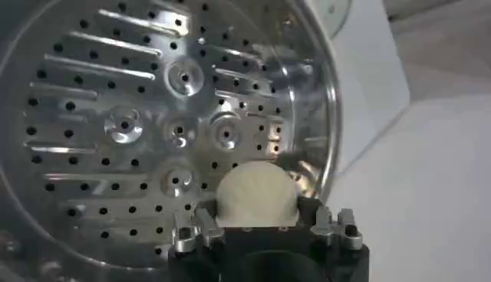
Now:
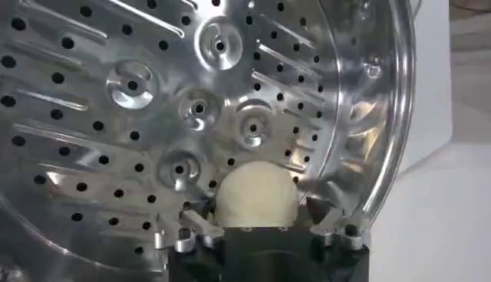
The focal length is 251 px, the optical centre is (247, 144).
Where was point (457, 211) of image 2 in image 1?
[422, 162]
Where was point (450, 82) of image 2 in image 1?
[397, 51]
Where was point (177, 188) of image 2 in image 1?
[177, 196]
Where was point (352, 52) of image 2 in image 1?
[290, 56]
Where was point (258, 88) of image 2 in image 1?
[222, 103]
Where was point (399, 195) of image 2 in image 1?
[374, 159]
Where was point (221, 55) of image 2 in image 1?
[187, 85]
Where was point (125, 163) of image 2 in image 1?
[132, 185]
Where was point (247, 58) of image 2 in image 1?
[208, 82]
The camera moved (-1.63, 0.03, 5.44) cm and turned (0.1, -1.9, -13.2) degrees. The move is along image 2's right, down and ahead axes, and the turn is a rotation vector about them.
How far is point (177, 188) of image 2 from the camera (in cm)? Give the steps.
In image 1: (177, 196)
Lens distortion: small
With the camera's turn undone = (177, 196) rotated by (-0.1, 1.9, 13.2) degrees = (176, 180)
Disparity in y = 180 - 188 = -8 px, too small to triangulate
Depth ≈ 20.4 cm
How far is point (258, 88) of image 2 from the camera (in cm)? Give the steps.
In image 1: (222, 103)
Lens distortion: small
With the camera's turn undone = (222, 103) rotated by (-0.1, 1.9, 13.2) degrees = (240, 100)
Disparity in x = 240 - 258 = -18 px
Pixels from centre = 240 - 247 = -7 px
Depth = (focal length * move right - pixels from centre * move ahead) / disparity = (251 * (-1.63) - (-7) * 5.44) / (-18) = (-409.13 - (-38.08)) / (-18) = -371.05 / (-18) = 20.6 cm
